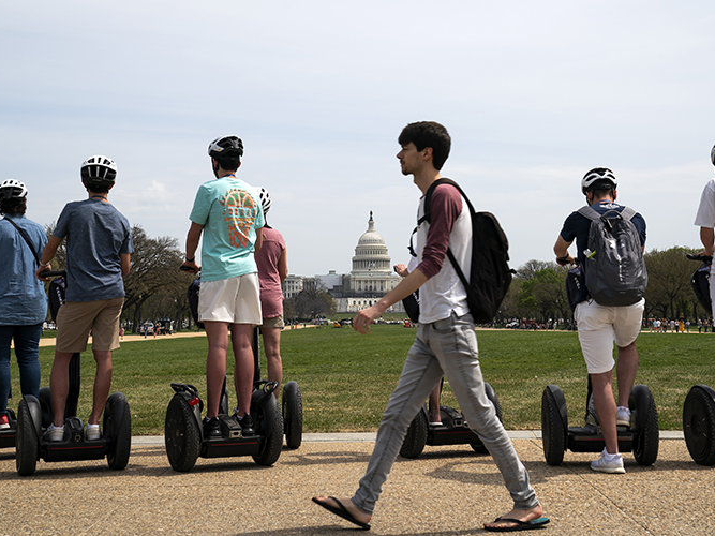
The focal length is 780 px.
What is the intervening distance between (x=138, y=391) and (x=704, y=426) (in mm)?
8974

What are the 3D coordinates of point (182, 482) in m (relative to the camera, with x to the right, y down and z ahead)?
(-1.11, 1.37, 5.00)

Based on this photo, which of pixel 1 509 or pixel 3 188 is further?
pixel 3 188

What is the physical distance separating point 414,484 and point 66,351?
264 cm

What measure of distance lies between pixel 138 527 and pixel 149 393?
8.02 m

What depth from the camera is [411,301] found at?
5830 mm

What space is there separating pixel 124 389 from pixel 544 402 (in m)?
8.72

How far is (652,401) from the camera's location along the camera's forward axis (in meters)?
5.31

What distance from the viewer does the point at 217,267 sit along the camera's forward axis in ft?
18.0

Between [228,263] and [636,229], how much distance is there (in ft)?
9.24

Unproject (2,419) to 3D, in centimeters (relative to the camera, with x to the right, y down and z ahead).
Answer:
(-274, 117, 610)

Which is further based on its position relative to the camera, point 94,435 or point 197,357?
point 197,357

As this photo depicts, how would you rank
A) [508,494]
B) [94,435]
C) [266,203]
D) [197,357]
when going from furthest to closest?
[197,357] → [266,203] → [94,435] → [508,494]

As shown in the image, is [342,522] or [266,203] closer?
[342,522]

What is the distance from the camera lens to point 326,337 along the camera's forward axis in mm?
51338

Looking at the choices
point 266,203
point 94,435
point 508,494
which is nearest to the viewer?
point 508,494

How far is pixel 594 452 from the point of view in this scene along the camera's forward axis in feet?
19.1

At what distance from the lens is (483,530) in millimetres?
3873

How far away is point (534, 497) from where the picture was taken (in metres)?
3.90

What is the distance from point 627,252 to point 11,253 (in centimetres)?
467

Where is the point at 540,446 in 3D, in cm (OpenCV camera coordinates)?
(150, 146, 634)

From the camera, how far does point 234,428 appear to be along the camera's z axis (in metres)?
5.39

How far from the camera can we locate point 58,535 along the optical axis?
380 cm
